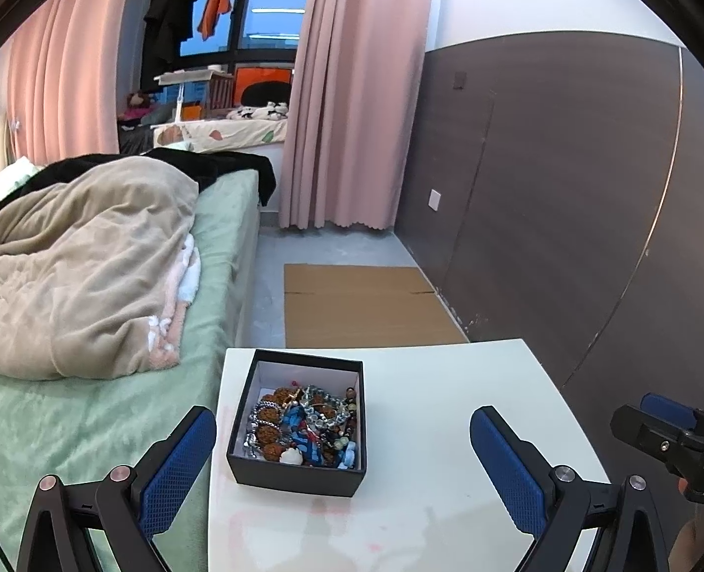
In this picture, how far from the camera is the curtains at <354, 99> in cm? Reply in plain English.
Looks like 135.3 centimeters.
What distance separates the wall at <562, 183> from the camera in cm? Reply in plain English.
67.1 centimeters, roughly.
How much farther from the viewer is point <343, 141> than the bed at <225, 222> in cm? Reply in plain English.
I'd say 79.8 centimeters.
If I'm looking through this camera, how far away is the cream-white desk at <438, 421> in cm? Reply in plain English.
It's roughly 30.0 centimeters from the lens.
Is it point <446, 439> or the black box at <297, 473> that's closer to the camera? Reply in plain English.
Should be the black box at <297, 473>.
